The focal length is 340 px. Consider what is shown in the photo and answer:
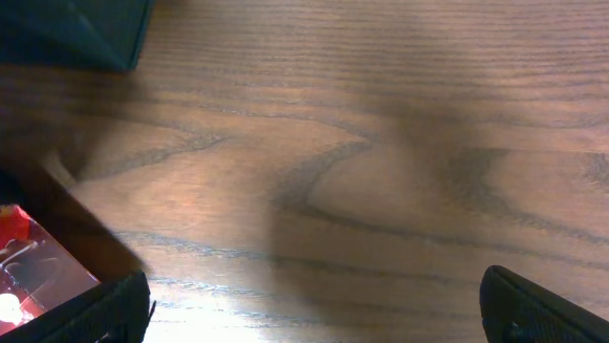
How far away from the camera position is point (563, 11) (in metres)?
0.217

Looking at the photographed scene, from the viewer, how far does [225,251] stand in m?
0.179

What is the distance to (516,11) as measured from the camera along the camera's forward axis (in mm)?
217

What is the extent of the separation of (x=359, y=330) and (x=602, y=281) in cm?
12.8

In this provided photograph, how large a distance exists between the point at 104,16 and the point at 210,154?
0.090 m

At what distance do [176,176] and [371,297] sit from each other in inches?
4.83

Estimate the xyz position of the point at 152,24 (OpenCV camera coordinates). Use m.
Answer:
(-0.098, -0.094, 0.218)

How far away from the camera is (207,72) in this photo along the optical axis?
0.208 m

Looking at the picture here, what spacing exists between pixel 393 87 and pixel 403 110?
0.052 ft

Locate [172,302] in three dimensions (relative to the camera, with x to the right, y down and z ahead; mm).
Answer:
(-67, 66, 172)

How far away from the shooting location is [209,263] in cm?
17.7

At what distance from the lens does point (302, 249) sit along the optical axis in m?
0.178

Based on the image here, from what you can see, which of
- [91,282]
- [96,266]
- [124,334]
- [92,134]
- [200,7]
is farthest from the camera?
[200,7]

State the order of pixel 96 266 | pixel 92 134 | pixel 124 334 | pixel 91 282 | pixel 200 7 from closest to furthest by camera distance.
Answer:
pixel 124 334 < pixel 91 282 < pixel 96 266 < pixel 92 134 < pixel 200 7

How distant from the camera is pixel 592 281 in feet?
0.561

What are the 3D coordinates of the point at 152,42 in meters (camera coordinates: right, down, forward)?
(-0.096, -0.081, 0.214)

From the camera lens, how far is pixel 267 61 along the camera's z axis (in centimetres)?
20.9

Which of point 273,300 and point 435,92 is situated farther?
point 435,92

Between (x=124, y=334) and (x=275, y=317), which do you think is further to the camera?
(x=275, y=317)

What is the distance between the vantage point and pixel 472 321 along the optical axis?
16.7cm

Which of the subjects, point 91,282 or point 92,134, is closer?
point 91,282

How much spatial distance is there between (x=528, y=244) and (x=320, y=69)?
0.497 feet

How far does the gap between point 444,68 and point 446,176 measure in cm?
6.9
